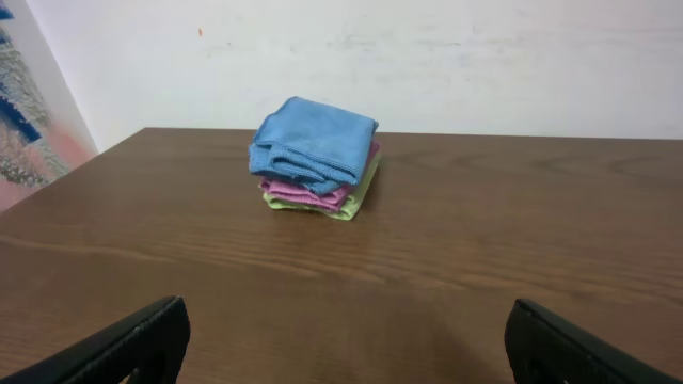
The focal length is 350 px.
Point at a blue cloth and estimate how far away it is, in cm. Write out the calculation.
Pixel: (310, 147)
Edges: (259, 130), (365, 163)
Apparent span = √((365 − 259)² + (163 − 130)²) = 111 px
Real span ≈ 12.6 cm
Distance from the camera = focal length × real span / apparent span = 350 × 12.6 / 111 = 39.7 cm
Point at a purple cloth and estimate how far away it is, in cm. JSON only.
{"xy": [285, 191], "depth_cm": 39.3}
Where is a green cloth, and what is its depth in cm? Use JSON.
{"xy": [347, 212], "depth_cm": 40.1}
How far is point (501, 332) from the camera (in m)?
0.272
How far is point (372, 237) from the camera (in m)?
0.377
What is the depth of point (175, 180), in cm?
51.1
